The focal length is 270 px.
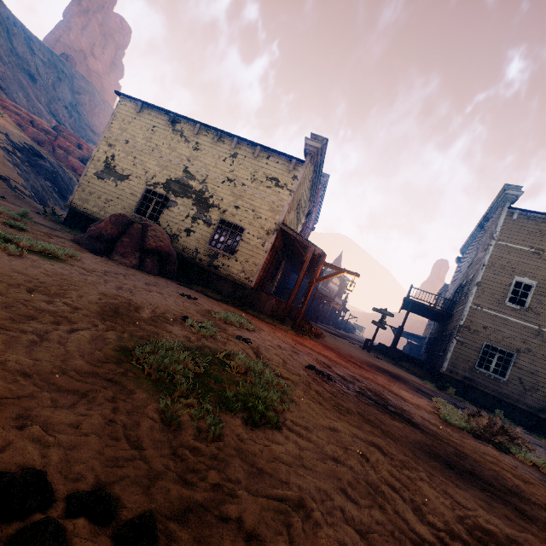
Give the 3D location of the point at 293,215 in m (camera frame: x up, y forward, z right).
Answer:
(3.16, 14.98, 1.10)

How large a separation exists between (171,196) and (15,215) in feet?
18.7

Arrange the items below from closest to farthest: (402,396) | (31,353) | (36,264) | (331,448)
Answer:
1. (31,353)
2. (331,448)
3. (36,264)
4. (402,396)

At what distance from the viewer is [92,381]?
2.07 m

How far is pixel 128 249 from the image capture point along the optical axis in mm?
9453

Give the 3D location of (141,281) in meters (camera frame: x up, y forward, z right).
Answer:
(-0.22, 7.37, -3.56)

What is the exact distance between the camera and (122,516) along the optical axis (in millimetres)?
1124

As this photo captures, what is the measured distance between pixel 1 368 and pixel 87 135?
75.9 m

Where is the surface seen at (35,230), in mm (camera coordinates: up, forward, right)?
(1248, 8070, -7024)

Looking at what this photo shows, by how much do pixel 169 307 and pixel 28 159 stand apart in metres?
25.5

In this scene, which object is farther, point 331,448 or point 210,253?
point 210,253

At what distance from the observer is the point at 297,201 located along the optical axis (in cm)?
1450

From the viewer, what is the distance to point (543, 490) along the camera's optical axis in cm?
418

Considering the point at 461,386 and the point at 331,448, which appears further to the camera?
the point at 461,386

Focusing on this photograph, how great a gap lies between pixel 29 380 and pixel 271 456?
172cm

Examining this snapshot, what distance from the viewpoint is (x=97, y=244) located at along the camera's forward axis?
30.0ft

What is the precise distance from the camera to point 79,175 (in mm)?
34000

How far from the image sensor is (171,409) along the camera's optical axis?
2.11 m

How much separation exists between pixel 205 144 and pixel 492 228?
1800 centimetres

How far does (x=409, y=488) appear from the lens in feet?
7.98

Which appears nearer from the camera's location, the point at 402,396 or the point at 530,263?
the point at 402,396

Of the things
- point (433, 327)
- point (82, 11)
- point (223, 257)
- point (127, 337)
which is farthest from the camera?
point (82, 11)

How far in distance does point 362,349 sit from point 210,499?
19.8 m
